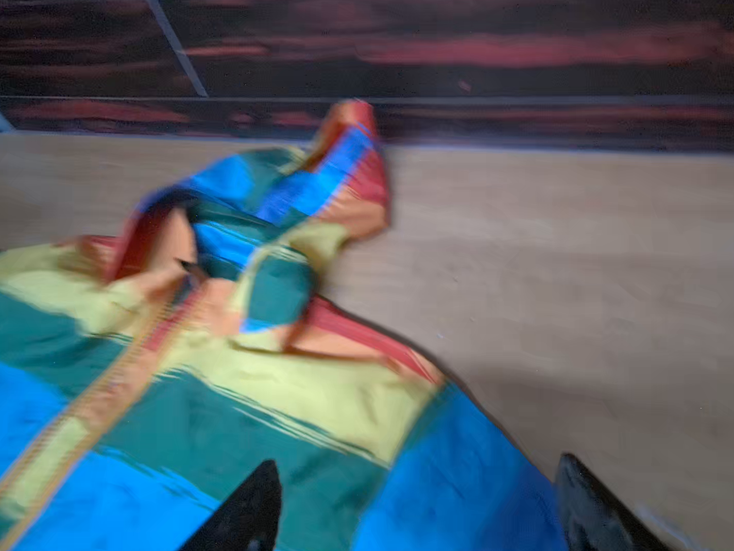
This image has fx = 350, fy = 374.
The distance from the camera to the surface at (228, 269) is 33cm.
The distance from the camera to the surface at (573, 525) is 7cm.
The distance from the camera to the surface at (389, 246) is 33cm.
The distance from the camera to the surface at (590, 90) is 35cm.
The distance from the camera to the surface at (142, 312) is 32cm.
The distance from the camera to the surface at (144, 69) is 50cm.
